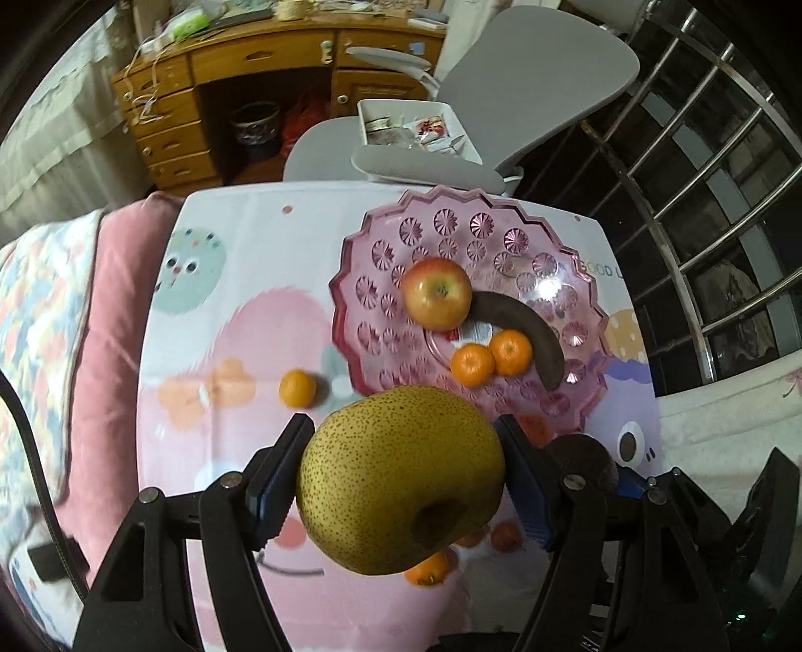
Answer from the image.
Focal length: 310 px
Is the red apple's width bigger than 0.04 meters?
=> Yes
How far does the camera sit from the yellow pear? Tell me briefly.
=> Approximately 0.078 meters.
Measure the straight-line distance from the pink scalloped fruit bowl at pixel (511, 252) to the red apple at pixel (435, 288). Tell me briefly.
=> Best guess: 0.130 meters.
